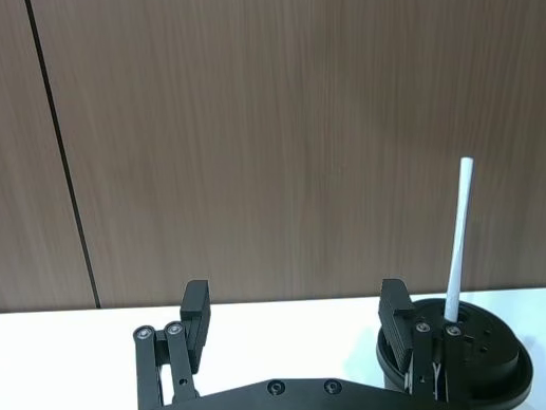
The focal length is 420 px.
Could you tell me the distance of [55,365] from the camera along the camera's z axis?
1.359 ft

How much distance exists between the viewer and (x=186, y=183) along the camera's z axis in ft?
1.400

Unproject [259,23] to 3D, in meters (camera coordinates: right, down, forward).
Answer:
(-0.012, -0.160, 0.366)

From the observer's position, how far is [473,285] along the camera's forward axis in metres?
0.472

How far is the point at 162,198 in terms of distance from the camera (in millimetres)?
433

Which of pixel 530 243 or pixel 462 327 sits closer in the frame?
pixel 462 327

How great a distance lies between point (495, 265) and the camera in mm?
463

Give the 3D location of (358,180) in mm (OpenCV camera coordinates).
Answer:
(87, -25, 424)

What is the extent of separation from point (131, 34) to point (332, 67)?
182mm

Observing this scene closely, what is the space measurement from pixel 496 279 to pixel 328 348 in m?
0.217

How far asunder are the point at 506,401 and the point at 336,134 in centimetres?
26.3

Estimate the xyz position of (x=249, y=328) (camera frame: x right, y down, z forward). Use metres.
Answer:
(-0.025, 0.131, 0.441)

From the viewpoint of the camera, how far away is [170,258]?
1.510ft

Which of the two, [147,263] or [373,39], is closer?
[373,39]

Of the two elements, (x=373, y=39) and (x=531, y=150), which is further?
(x=531, y=150)

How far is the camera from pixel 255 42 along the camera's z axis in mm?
373

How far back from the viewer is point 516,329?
0.411 meters

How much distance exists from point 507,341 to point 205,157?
0.980ft

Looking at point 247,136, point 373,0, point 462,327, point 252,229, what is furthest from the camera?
point 252,229

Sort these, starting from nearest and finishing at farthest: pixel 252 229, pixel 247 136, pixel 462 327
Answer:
pixel 462 327
pixel 247 136
pixel 252 229

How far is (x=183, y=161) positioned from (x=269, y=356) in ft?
0.691

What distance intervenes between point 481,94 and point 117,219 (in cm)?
38.6

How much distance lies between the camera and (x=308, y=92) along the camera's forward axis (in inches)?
15.37
